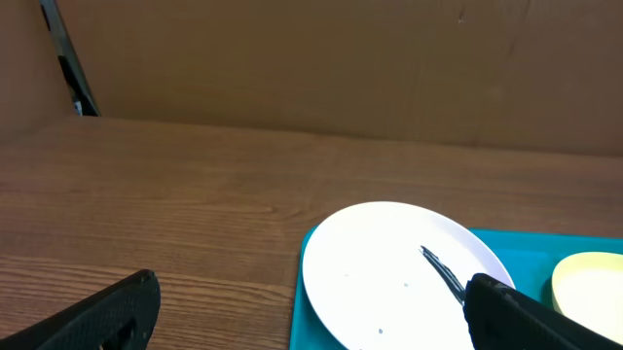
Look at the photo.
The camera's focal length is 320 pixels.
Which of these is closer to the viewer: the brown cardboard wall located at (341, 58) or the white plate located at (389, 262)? The white plate
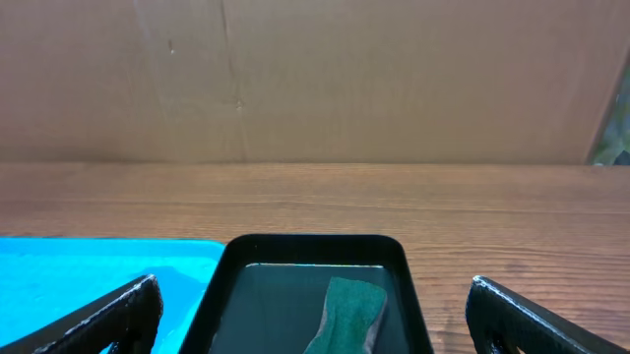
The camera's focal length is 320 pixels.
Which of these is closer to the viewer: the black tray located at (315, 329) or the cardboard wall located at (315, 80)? The black tray
